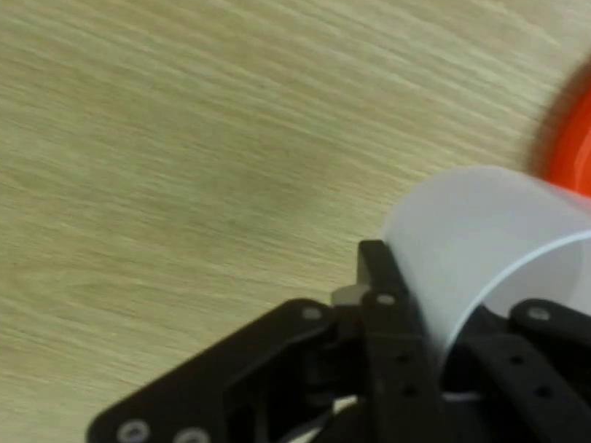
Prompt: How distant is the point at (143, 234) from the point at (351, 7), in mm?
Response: It comes to 130 millimetres.

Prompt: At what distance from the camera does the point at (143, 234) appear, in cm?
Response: Its depth is about 24 centimetres.

